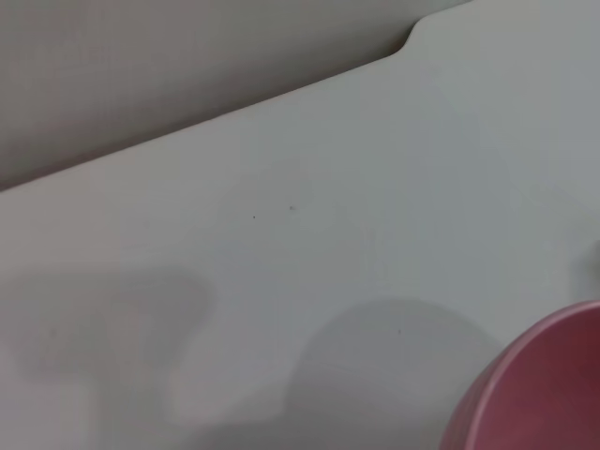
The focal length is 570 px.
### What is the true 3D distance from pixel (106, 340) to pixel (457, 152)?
Approx. 25.2 cm

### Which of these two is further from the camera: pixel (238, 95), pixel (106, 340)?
Pixel (238, 95)

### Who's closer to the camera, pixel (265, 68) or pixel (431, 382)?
Pixel (431, 382)

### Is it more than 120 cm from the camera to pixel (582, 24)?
Nope

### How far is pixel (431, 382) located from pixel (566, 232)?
Approx. 14.8 cm

